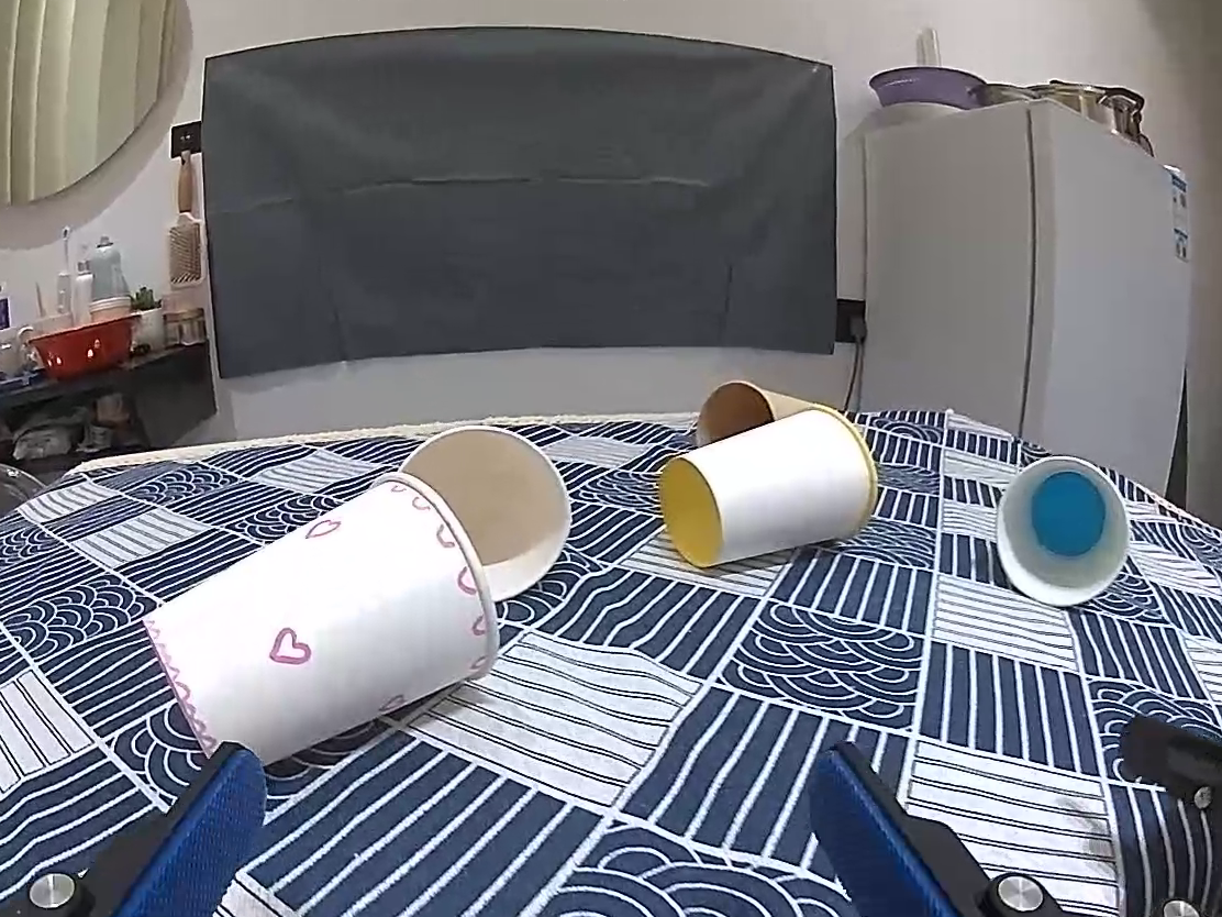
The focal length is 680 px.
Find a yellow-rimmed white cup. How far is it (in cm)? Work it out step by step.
Position in the image: (767, 504)
Edges: (746, 431), (789, 550)
Size in pixels = √((789 − 746)² + (550 − 431)²) = 127 px
Actual size ≈ 6.0 cm
Distance from the camera = focal length × actual size ÷ size in pixels = 680 × 6.0 ÷ 127 = 32.1 cm
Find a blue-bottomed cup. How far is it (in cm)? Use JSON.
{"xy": [1064, 531], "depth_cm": 31.1}
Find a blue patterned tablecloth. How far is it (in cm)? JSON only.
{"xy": [646, 833], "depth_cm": 16.3}
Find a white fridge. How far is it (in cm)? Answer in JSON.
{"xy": [1031, 284], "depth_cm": 72.9}
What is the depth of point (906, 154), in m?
0.939
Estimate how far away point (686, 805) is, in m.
0.173
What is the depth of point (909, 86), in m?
0.850
